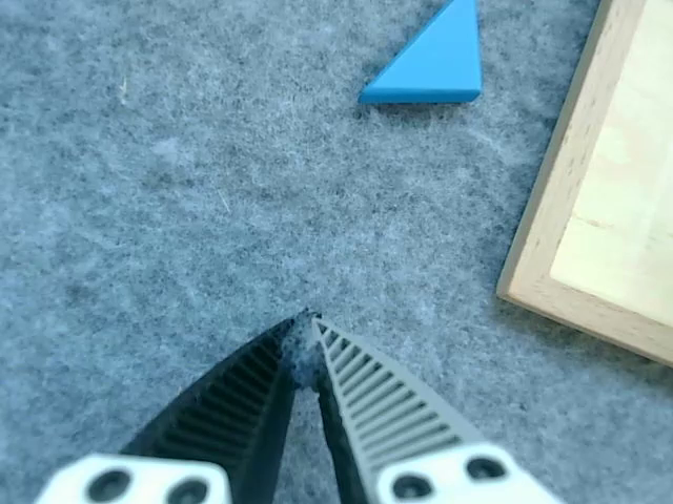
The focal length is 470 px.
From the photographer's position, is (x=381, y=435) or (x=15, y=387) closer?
(x=381, y=435)

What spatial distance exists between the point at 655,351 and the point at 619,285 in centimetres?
2.0

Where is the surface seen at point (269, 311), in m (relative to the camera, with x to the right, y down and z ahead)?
(-0.018, 0.016, 0.130)

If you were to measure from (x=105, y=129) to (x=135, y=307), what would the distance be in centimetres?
4.9

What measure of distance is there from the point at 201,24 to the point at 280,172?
48 millimetres

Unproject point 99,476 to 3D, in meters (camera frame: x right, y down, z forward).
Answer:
(-0.035, 0.033, 0.070)

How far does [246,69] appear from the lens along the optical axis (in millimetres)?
135

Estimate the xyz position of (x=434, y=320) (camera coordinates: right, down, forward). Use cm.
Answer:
(2.7, 1.9, 13.3)

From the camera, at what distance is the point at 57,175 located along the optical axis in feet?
0.42

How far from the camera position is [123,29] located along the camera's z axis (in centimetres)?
13.3

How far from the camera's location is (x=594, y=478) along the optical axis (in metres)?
0.13

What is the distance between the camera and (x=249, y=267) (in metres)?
0.13

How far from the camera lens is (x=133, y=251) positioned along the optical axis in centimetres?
12.8

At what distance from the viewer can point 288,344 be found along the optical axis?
11.4 centimetres

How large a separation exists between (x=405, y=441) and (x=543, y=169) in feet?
0.29

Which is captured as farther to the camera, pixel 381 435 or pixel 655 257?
pixel 655 257

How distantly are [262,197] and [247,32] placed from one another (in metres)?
0.05

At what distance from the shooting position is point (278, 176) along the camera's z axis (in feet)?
0.44

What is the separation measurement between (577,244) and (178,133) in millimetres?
117

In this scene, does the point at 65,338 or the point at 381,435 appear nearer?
the point at 381,435

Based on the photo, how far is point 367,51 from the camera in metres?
0.14
